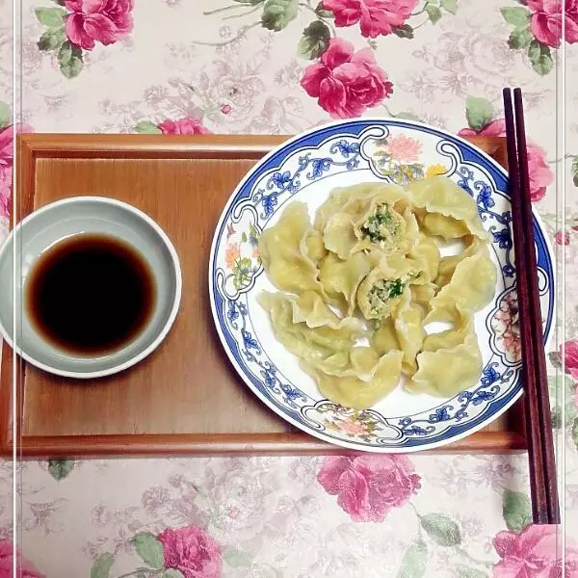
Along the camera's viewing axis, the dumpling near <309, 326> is 579 millimeters out.
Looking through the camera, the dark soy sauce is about 594 millimeters away.
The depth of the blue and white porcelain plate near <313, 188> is 607 millimeters.
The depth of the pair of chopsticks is 568 millimeters.
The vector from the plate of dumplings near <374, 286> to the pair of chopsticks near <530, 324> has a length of 90 millimeters.
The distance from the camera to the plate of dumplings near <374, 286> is 582 millimeters.
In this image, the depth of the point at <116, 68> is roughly 626 millimeters.
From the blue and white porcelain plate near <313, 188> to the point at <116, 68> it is 145 millimeters.
